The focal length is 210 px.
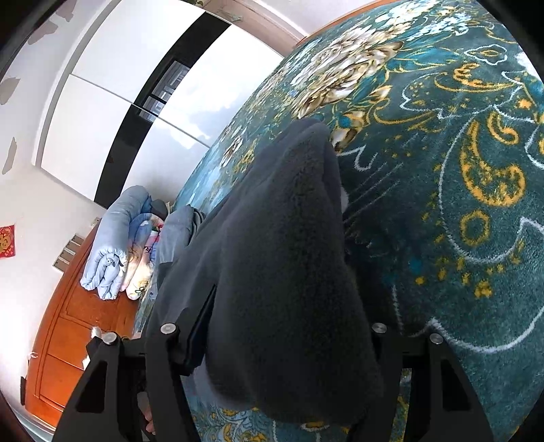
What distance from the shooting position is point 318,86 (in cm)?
30.0

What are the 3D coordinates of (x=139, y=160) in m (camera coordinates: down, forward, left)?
(-0.642, 1.529, 1.174)

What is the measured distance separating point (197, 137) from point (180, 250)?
58.53 inches

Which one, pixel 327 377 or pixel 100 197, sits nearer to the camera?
pixel 327 377

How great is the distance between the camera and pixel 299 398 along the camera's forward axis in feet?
0.20

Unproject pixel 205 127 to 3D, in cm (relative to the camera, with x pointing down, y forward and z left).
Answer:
(-88.0, 153.8, 54.1)

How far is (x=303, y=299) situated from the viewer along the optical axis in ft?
0.25

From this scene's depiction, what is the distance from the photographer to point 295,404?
0.195ft

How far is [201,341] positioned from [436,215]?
0.436ft

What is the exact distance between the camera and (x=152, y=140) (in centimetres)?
147.4

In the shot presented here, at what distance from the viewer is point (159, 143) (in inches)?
59.34

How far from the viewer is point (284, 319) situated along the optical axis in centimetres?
7.6

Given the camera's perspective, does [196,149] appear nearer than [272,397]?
No

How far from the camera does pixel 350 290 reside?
0.256 ft

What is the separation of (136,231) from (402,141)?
52.05 inches

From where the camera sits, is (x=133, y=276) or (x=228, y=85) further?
(x=228, y=85)

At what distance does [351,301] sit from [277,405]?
0.172ft
